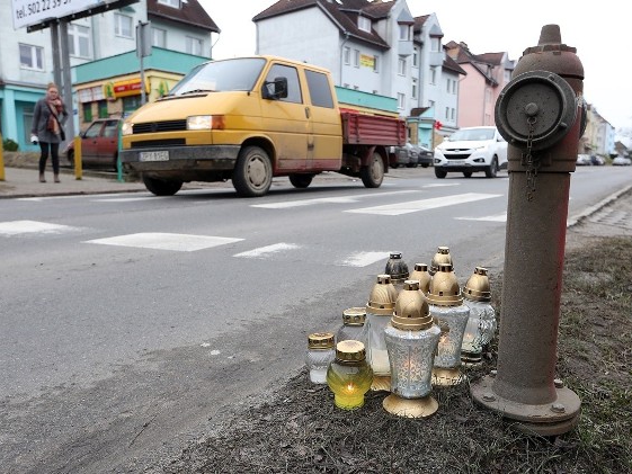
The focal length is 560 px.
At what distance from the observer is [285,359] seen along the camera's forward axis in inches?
97.9

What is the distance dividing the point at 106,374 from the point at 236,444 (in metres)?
0.88

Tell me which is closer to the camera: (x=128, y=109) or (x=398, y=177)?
(x=398, y=177)

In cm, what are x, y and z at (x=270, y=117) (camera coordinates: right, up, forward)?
(-76, 201, 948)

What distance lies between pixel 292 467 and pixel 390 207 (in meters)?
7.39

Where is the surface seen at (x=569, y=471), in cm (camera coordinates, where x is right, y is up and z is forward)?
(70, -65, 155)

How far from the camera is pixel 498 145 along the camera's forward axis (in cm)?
1917

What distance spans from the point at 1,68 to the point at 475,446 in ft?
115

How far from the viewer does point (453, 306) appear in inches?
80.3

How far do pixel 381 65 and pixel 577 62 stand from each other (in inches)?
1780

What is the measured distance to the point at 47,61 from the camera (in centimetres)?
3242

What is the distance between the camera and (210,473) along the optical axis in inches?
59.7

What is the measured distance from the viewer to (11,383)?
2191 millimetres

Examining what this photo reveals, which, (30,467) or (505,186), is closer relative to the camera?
(30,467)

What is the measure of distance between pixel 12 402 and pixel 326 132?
9312mm

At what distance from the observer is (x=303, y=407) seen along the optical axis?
1.88m

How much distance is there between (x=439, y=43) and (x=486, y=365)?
5276 centimetres

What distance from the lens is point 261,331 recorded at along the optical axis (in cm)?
289

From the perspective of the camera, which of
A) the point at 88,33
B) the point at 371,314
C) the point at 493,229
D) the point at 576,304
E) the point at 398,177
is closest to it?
the point at 371,314

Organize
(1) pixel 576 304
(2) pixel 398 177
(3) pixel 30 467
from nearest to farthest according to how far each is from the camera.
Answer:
(3) pixel 30 467 < (1) pixel 576 304 < (2) pixel 398 177

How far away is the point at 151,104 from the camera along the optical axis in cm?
958

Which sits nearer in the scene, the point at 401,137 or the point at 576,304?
the point at 576,304

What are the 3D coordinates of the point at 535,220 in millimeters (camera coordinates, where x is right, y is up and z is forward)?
(654, 50, 1664)
